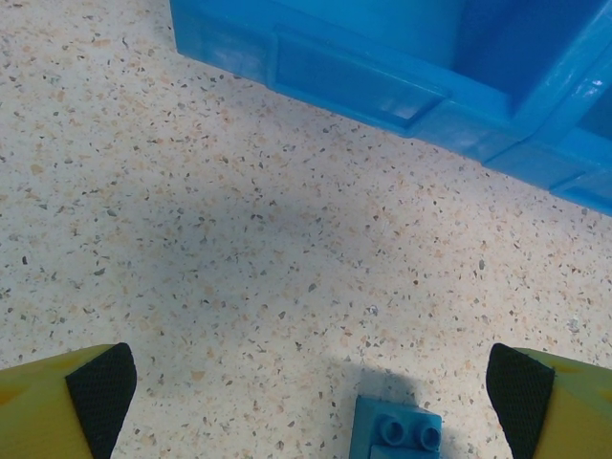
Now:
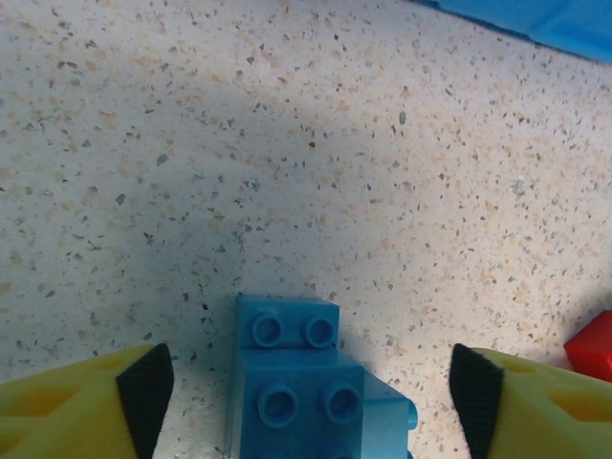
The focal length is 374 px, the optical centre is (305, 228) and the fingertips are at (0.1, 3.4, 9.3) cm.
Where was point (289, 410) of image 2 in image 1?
out of view
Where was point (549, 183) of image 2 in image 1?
[599, 323]
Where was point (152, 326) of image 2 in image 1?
[295, 416]
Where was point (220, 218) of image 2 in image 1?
[349, 335]
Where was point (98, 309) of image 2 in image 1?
[259, 398]
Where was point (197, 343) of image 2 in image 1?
[325, 434]
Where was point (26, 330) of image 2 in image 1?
[210, 409]
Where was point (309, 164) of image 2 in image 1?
[413, 297]
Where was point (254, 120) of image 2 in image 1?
[376, 262]
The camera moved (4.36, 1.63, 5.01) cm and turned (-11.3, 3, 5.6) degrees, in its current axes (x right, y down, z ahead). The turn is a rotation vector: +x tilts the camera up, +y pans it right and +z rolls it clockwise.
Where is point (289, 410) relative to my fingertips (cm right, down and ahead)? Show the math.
Same point in image 1: out of view, so can't triangulate
Depth by eye ≈ 9.8 cm
Right of the camera = (x - centre x) × depth / focal length = (289 - 305) × 9.8 / 374 = -0.4 cm
Down from the camera = (y - centre y) × depth / focal length = (410 - 228) × 9.8 / 374 = 4.8 cm
Offset = (right, down, depth) - fingertips = (-0.4, 4.8, 9.8) - (0.1, 3.4, 9.3) = (-0.5, 1.4, 0.5) cm
If I closed now, would that point be between the fingertips? maybe
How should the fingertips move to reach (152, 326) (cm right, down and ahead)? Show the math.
Same point in image 1: (295, 416)
Lens distortion: small
Without the rotation = (295, 416) rotated by (11.3, -3, -5.6) degrees = (290, 332)
Shift in x = 290 - 152 = 138 px
Pixels from centre = 290 - 305 = -15 px
Depth = (focal length × move right - pixels from centre × move ahead) / shift = (374 × 4.36 - (-15) × 5.01) / 138 = (1630.64 - (-75.15)) / 138 = 1705.79 / 138 = 12.4 cm
Right of the camera = (x - centre x) × depth / focal length = (152 - 305) × 12.4 / 374 = -5.1 cm
Down from the camera = (y - centre y) × depth / focal length = (326 - 228) × 12.4 / 374 = 3.2 cm
Offset = (right, down, depth) - fingertips = (-5.1, 3.2, 12.4) - (0.1, 3.4, 9.3) = (-5.2, -0.2, 3.1) cm
If I closed now, would that point be between the fingertips? no
